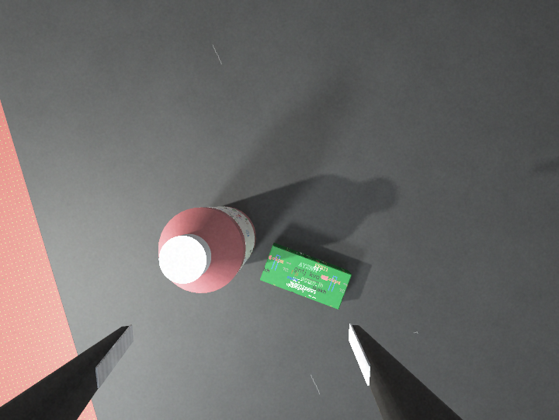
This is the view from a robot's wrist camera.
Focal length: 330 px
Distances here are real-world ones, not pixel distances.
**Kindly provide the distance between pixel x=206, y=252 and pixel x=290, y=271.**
128 mm

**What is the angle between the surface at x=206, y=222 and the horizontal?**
55°

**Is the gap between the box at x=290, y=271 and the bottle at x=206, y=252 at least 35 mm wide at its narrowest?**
Nope

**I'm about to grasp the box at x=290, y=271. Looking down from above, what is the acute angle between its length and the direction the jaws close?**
20°

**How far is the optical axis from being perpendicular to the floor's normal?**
88°

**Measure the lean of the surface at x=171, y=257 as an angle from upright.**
90°

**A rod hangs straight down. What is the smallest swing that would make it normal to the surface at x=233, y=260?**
55°

